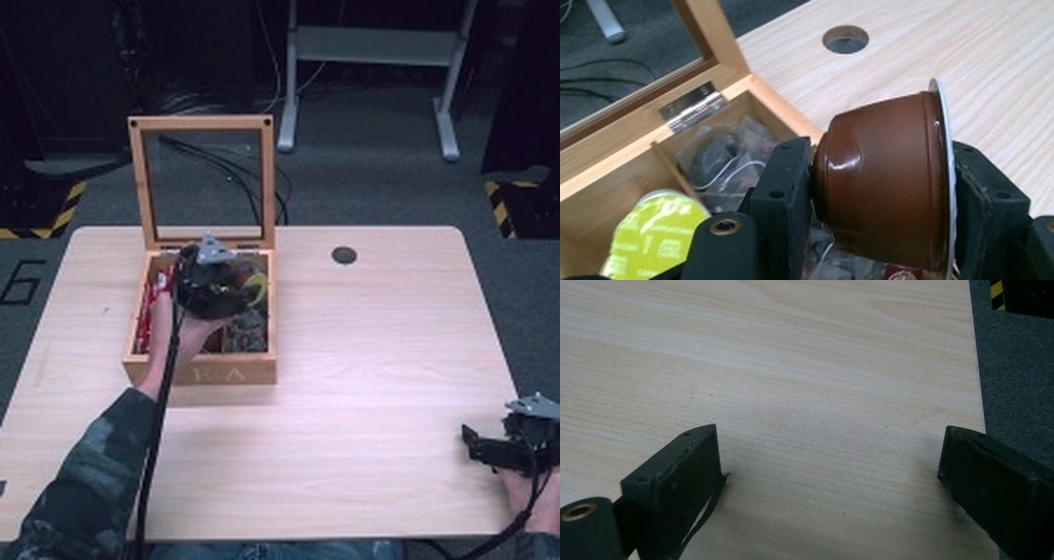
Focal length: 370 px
Q: Q: distance between the desk near x=1032, y=75 and the brown capsule near x=882, y=189 in inches? No need to be exact.
A: 13 inches
Q: How much distance separates the camera from the desk near x=1032, y=75 in inches? No need to be exact.
A: 13 inches
Q: Going by depth from the camera, is the brown capsule near x=882, y=189 the nearer one relative to point x=1019, y=51? Yes or no?
A: yes
Q: What's the additional depth of point x=756, y=34 compared with point x=903, y=206 in inches? No need to be exact.
A: 13 inches
